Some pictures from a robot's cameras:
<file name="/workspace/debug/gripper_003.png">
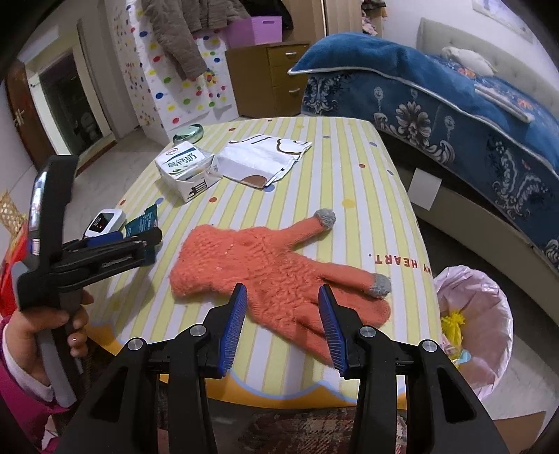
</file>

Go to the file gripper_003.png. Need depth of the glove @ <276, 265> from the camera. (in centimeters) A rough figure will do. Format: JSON {"answer_cm": 18}
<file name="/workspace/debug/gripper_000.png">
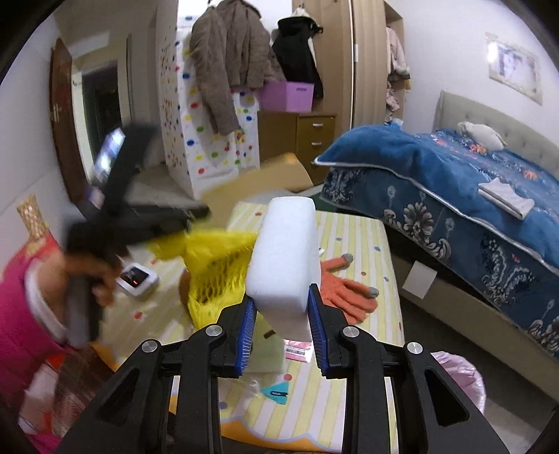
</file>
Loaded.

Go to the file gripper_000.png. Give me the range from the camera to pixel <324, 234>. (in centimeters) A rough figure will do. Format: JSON {"answer_cm": 44}
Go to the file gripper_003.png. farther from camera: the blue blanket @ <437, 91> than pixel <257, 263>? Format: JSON {"answer": true}
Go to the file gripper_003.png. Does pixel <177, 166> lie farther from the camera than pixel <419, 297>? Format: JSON {"answer": true}
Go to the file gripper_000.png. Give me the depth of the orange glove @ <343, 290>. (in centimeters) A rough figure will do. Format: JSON {"answer_cm": 30}
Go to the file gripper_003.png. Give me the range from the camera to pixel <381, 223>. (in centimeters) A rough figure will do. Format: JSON {"answer_cm": 21}
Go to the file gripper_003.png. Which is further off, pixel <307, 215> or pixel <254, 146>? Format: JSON {"answer": "pixel <254, 146>"}
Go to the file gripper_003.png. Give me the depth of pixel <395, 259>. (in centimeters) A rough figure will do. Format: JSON {"answer_cm": 18}
